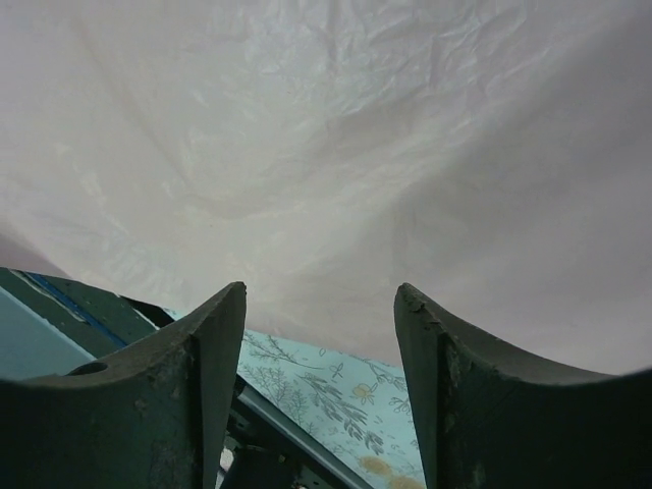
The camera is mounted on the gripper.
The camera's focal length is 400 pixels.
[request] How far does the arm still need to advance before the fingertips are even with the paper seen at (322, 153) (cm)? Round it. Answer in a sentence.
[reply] Along where the gripper points, the separation between its tips and the paper is 9 cm.
